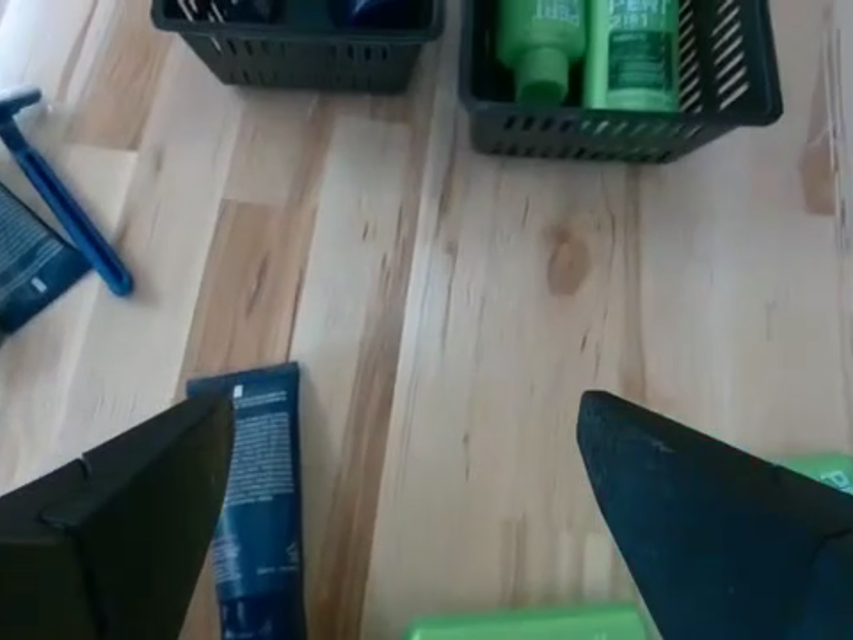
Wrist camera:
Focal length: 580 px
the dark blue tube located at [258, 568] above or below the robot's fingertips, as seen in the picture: below
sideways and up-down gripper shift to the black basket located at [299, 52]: left 33 millimeters / up 80 millimeters
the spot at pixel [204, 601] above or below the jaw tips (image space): below
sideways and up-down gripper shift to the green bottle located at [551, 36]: right 73 millimeters / up 88 millimeters
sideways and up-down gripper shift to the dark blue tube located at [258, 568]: left 43 millimeters / down 87 millimeters
